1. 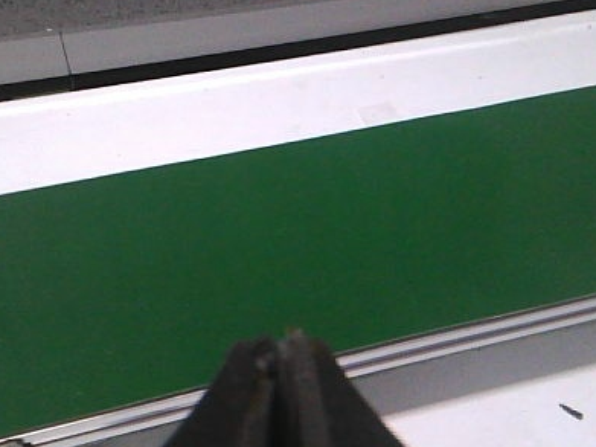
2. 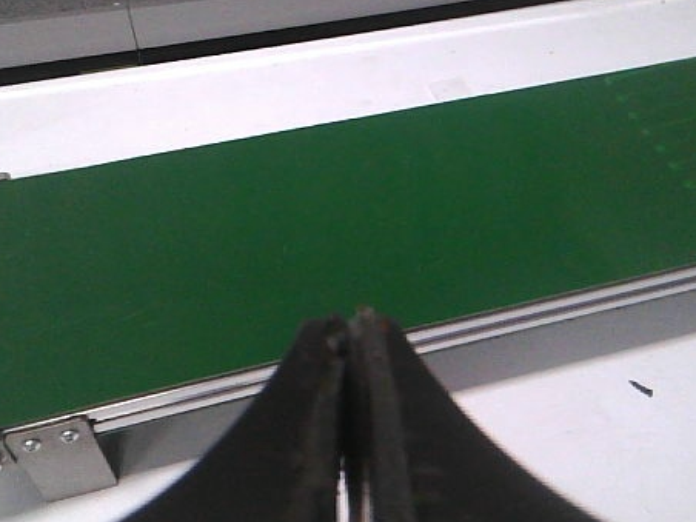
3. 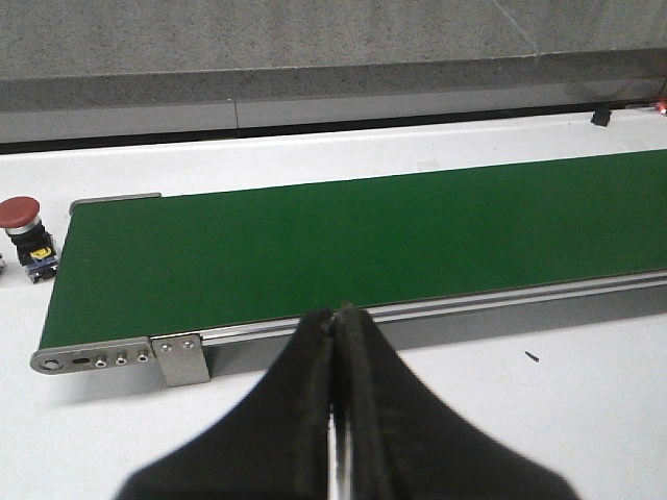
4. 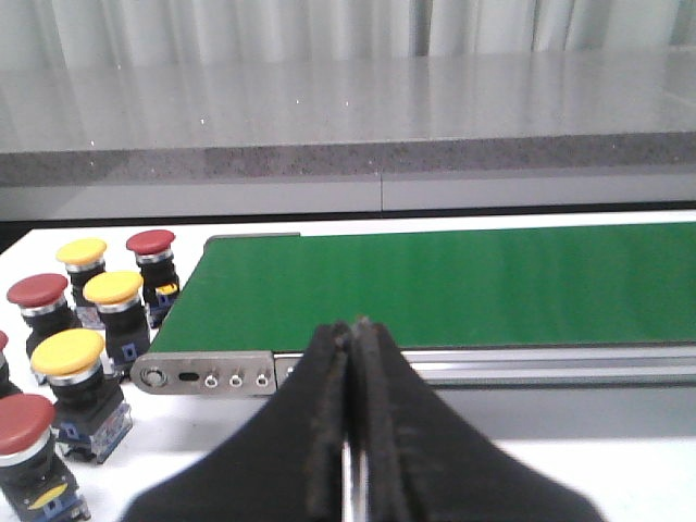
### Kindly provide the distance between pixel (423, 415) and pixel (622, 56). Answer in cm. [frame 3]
The distance is about 71.7cm.

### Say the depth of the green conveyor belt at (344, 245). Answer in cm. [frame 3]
About 44.1cm.

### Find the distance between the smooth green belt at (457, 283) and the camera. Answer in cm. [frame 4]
Depth: 36.9cm.

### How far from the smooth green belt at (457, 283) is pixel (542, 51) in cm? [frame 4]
Roughly 89.6cm in a straight line.

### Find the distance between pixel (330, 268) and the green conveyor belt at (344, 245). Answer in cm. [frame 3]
Approximately 2.8cm.

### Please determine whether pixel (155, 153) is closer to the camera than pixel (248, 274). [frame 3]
no

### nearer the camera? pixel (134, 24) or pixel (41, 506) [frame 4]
Pixel (41, 506) sits closer.

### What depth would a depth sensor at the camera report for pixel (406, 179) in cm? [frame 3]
Around 50.3cm.

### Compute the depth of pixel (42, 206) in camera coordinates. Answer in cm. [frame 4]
Estimated at 63.6cm.

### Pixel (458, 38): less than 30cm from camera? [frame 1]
no

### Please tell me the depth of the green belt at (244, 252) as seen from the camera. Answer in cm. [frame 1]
Maybe 39.4cm.

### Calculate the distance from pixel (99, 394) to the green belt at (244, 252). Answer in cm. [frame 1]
Roughly 10.4cm in a straight line.

